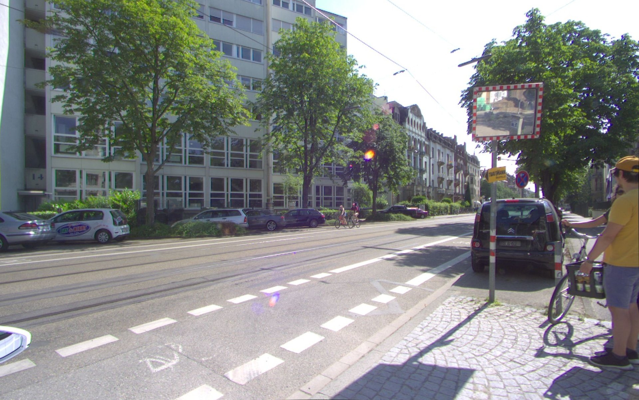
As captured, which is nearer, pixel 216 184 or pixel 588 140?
pixel 588 140

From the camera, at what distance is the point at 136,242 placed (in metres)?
13.8

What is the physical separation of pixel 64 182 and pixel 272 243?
23.0 meters

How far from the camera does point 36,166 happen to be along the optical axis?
26926 millimetres

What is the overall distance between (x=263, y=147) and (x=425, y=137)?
4468 cm

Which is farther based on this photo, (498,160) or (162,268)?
(498,160)

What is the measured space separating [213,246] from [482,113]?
9.99 m

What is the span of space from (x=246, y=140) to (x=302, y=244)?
21.5 meters

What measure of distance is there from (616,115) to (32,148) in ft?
142

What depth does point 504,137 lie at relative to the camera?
4.49 m

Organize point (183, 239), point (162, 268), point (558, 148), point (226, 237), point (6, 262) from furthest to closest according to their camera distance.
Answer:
1. point (226, 237)
2. point (183, 239)
3. point (558, 148)
4. point (6, 262)
5. point (162, 268)

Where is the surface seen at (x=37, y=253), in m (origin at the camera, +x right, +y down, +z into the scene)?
(-9.19, 1.49, 10.62)

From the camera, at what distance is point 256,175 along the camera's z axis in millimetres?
31987

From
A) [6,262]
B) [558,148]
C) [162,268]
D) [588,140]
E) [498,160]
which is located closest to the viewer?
[162,268]

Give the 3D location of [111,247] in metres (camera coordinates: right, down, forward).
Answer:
(-8.05, 1.52, 12.65)

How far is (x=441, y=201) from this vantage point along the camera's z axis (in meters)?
67.3

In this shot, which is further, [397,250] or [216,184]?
[216,184]

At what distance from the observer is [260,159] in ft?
106

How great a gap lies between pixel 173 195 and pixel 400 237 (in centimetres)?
2363

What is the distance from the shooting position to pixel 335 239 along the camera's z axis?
1451cm

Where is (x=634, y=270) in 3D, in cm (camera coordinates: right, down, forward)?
(267, 53, 277)

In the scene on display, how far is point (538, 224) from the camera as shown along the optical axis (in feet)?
21.1

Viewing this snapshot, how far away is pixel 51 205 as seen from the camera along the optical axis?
2108cm
